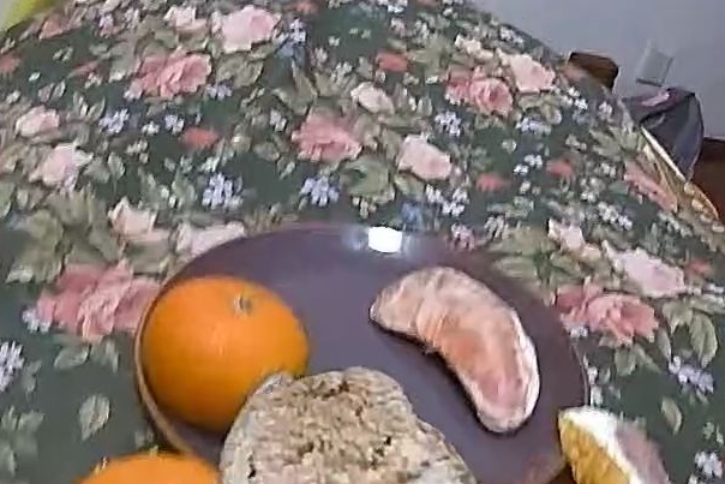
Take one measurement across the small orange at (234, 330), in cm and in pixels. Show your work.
True size ~ 6.0 cm
Edges: (150, 392), (280, 297)
Size in the image = sqrt((280 - 150)**2 + (392 - 297)**2) = 161 px
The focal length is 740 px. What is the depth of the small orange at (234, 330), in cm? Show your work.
Depth = focal length * true size / size in the image = 740 * 6.0 / 161 = 27.6 cm
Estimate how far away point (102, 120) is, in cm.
48.6
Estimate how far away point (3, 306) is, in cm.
30.1
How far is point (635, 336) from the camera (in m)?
0.371
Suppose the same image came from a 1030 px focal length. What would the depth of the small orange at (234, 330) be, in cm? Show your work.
Depth = focal length * true size / size in the image = 1030 * 6.0 / 161 = 38.4 cm
